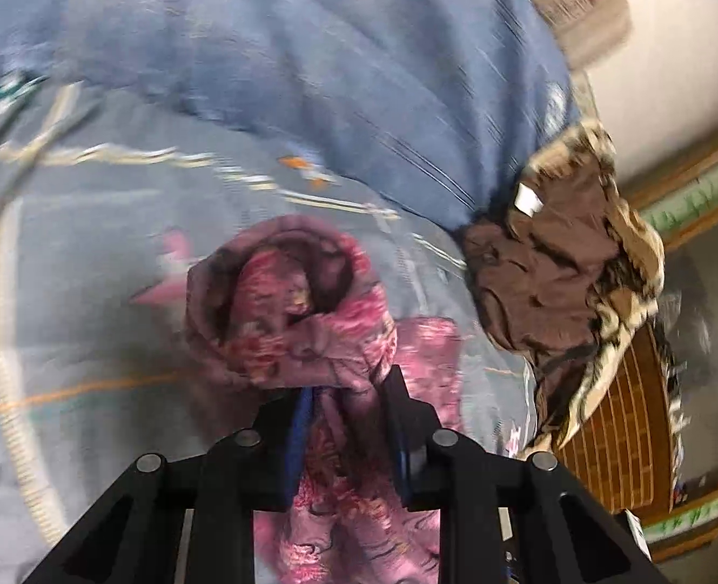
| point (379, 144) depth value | 43.5 centimeters. |
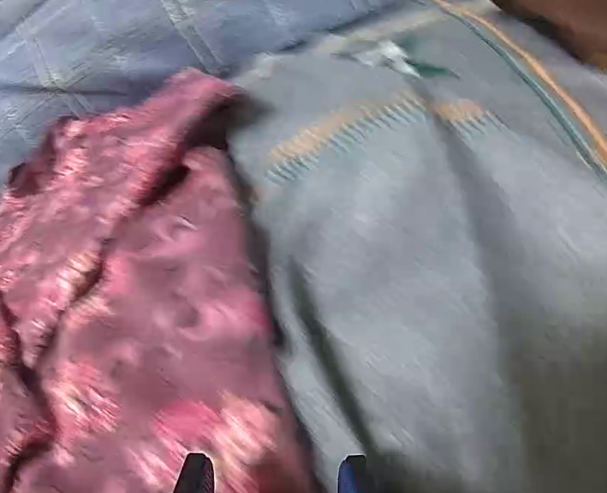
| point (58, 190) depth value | 40.3 centimeters. |
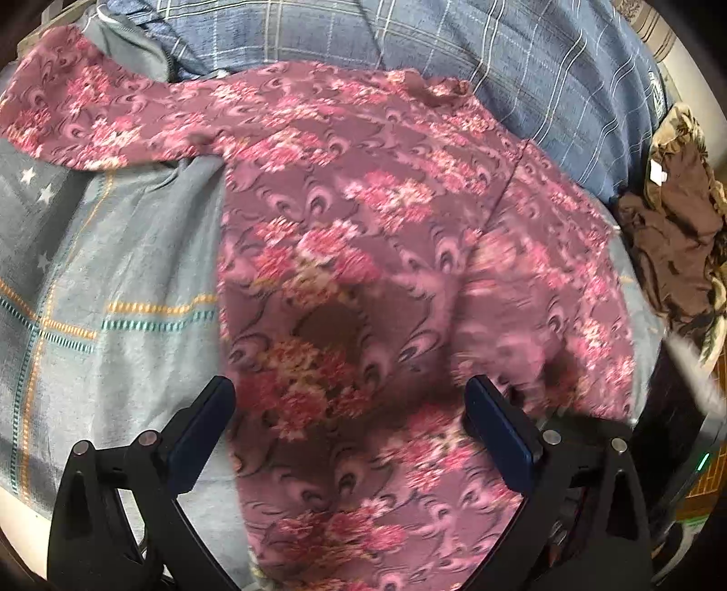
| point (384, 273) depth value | 16.7 centimeters. |
